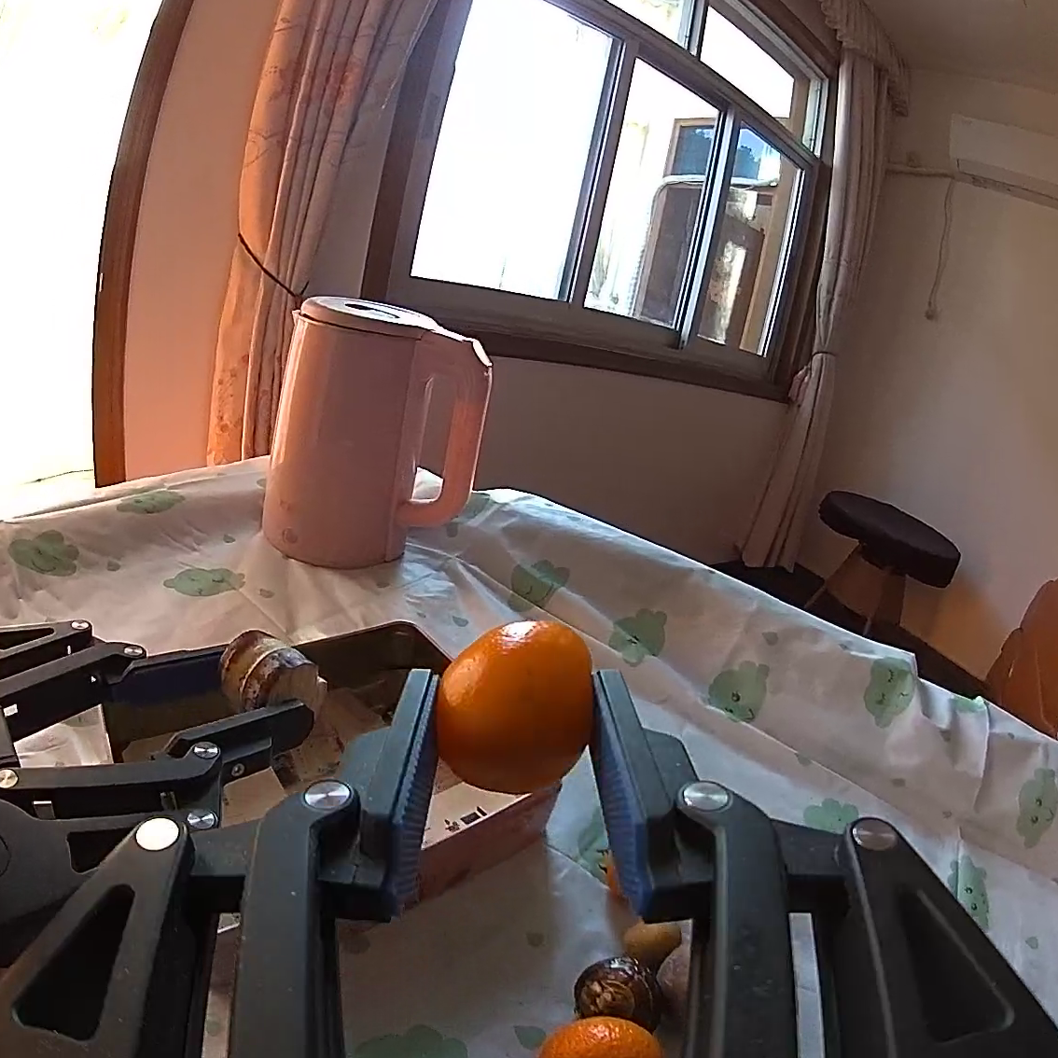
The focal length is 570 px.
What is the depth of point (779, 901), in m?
0.054
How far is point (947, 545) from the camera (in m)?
1.648
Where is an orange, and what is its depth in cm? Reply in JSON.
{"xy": [515, 693], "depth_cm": 10.3}
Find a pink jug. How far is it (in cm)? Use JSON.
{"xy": [365, 365], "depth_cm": 41.5}
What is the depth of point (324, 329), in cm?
40.3
